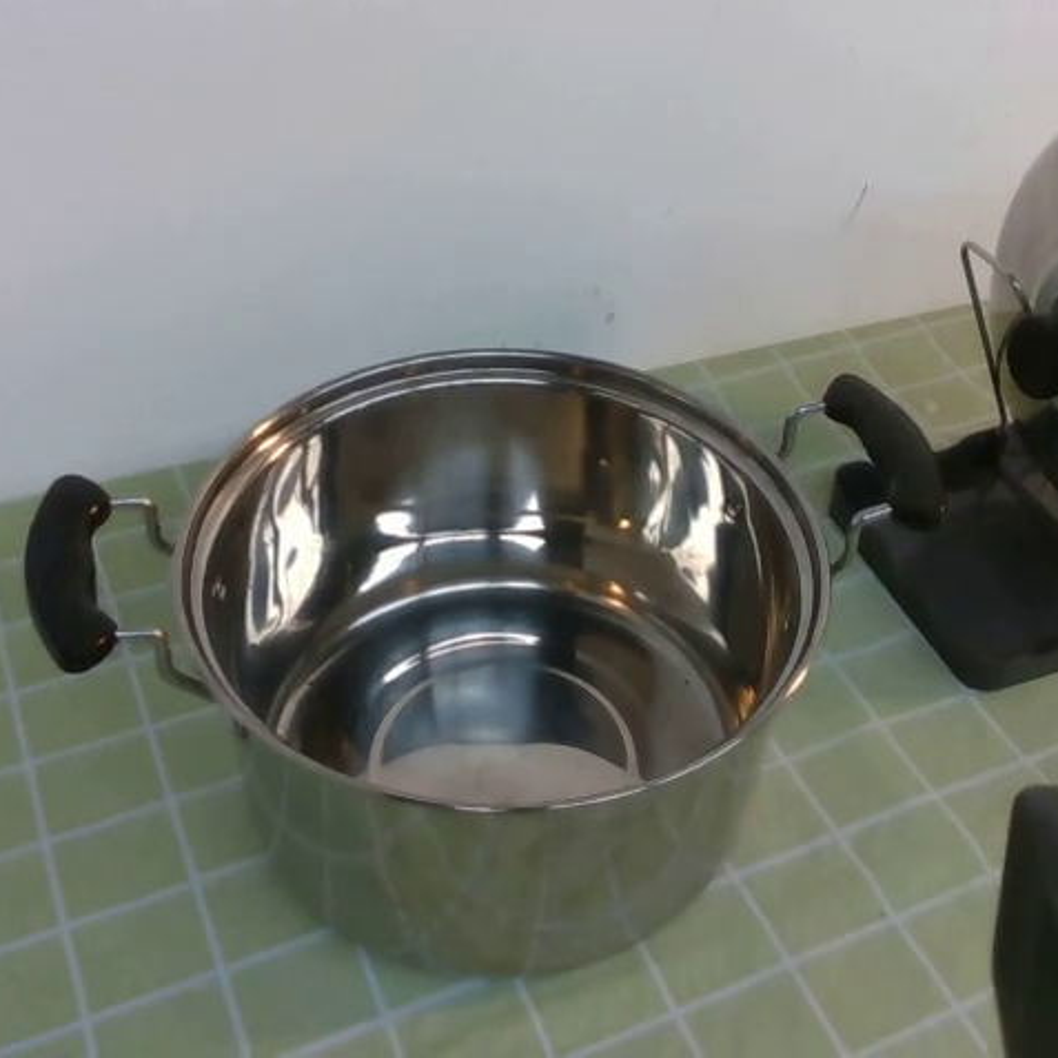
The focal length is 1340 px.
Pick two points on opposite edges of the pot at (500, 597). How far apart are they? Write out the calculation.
Real size ≈ 24.5 cm
Opposite edges: (269, 418), (722, 860)
Size in the image = √((722 - 269)² + (860 - 418)²) = 633 px
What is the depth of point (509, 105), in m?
0.640
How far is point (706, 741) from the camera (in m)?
0.566
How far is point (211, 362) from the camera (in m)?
0.670
